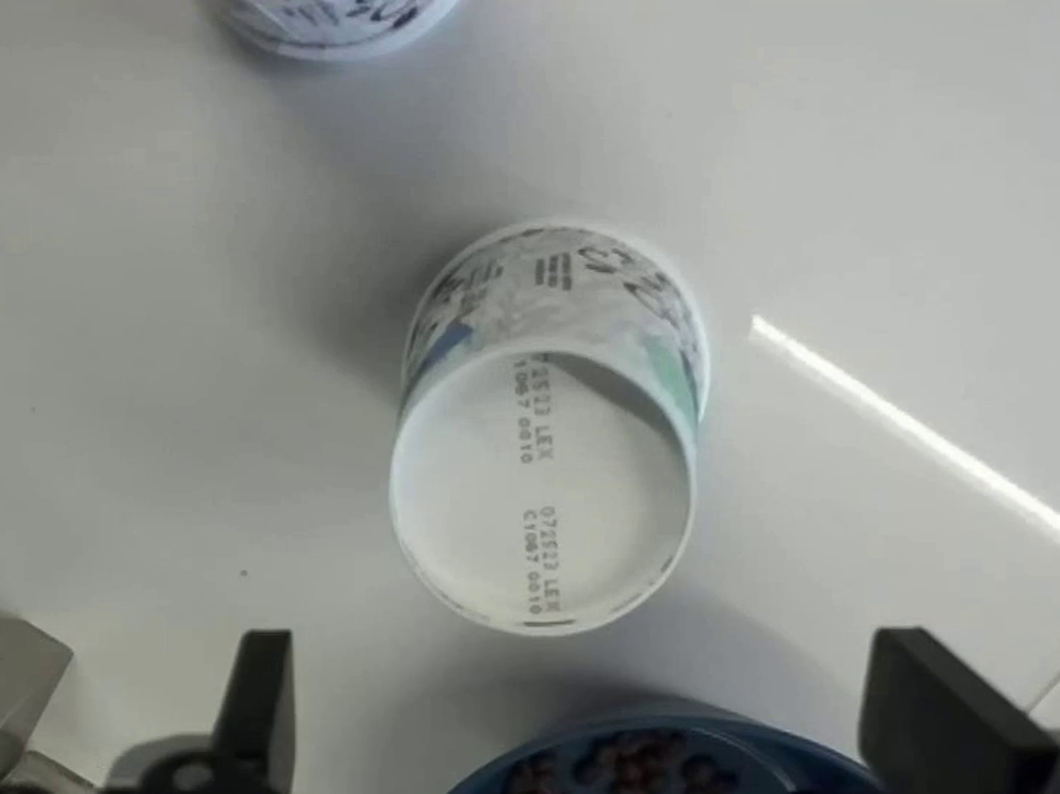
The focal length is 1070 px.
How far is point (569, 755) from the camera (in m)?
0.36
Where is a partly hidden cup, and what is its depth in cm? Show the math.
Location: (556, 358)
Edge pixels: (401, 412), (696, 445)
Size in the image = sqrt((696 - 401)^2 + (445 - 412)^2) = 297 px
Physical size ≈ 6.0 cm
Depth = focal length * physical size / size in the image = 1070 * 6.0 / 297 = 21.6 cm
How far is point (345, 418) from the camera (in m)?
0.34
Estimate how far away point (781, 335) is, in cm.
30.9
